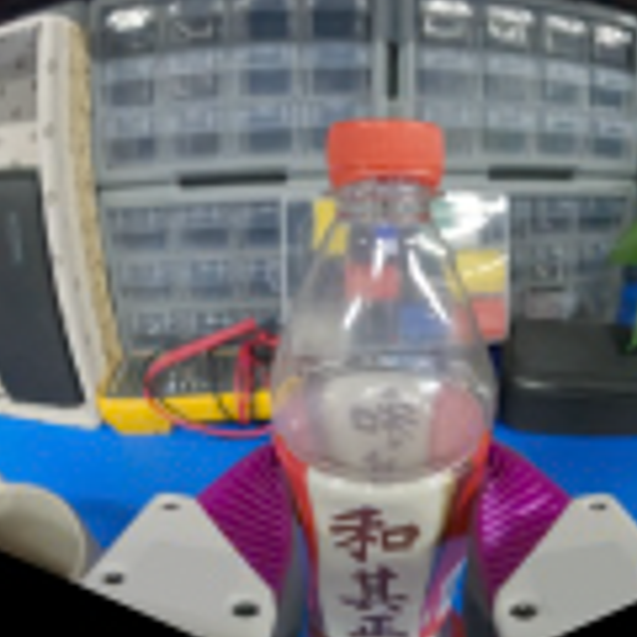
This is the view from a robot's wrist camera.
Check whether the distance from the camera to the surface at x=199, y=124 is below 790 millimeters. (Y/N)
Y.
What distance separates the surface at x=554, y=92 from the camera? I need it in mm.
Roughly 364 millimeters from the viewpoint.
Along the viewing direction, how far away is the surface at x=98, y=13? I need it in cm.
About 31.5 centimeters from the camera.
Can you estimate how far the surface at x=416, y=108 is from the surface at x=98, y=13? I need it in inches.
About 12.2 inches, straight-line.
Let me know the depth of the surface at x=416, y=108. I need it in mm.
It's about 370 millimeters away.
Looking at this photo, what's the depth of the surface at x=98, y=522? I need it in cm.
It's about 28.4 centimeters away.
